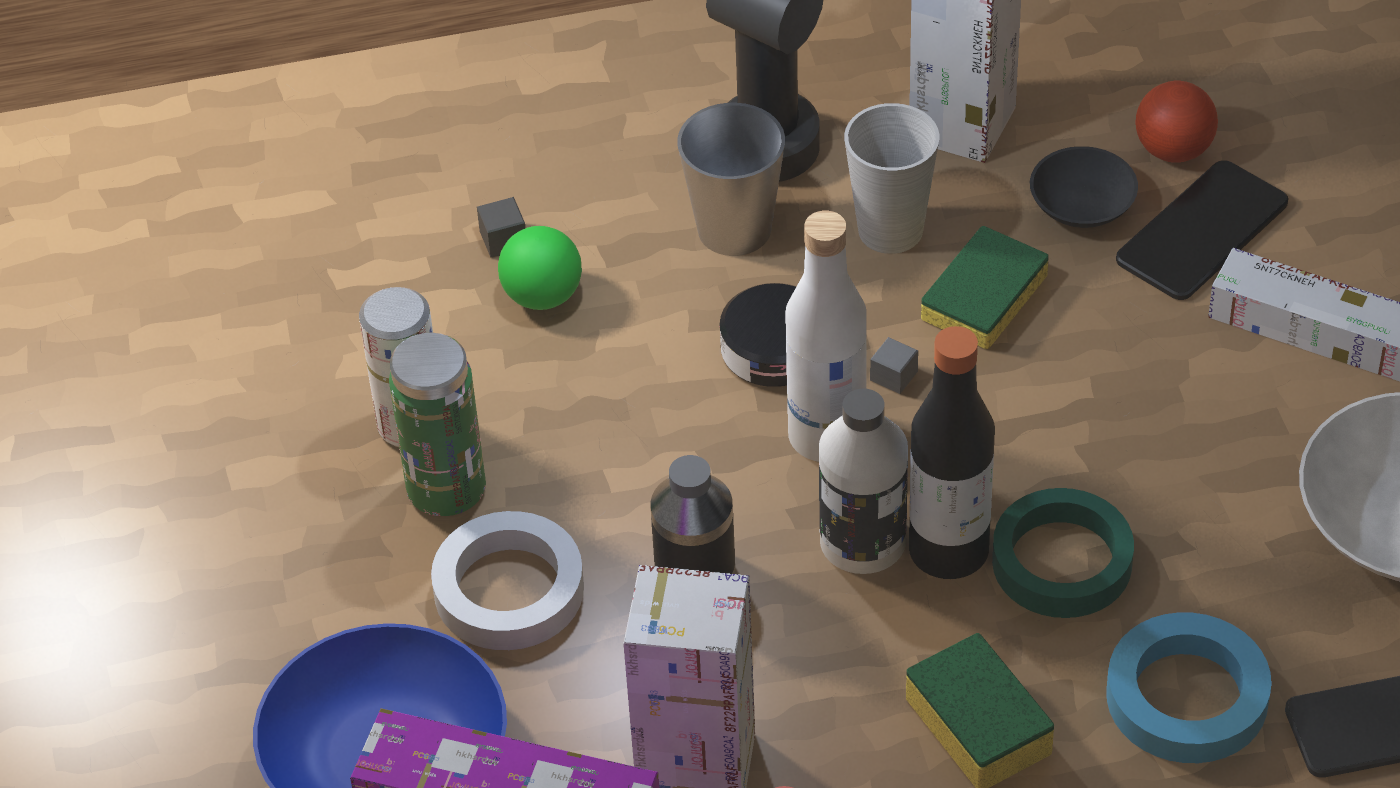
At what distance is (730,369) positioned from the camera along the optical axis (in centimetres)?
264.0

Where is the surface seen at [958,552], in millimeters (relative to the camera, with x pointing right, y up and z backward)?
(190, -117, -2480)

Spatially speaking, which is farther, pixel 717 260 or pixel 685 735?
pixel 717 260

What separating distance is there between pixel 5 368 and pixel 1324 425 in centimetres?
103.0

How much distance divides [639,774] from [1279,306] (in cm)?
80.1

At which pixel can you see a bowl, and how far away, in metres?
[349, 694], 2.446 metres

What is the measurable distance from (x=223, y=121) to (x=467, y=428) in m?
0.493

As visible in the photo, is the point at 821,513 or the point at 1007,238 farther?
the point at 1007,238

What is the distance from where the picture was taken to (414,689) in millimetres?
2447

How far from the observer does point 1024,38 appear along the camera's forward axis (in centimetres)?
288.0

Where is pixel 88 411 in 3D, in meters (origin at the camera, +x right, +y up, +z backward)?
(-0.479, -0.014, -2.640)

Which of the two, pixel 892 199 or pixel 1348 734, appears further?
pixel 892 199

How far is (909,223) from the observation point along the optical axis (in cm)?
269.4

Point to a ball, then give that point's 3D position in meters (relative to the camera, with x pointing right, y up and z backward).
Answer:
(539,267), at (-0.126, 0.099, -2.645)

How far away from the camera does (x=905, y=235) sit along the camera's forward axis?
2705 millimetres

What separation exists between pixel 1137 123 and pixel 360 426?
0.682 m

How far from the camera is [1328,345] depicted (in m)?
2.622

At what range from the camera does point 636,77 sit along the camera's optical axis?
2.865 m

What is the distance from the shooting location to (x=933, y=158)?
2651 mm
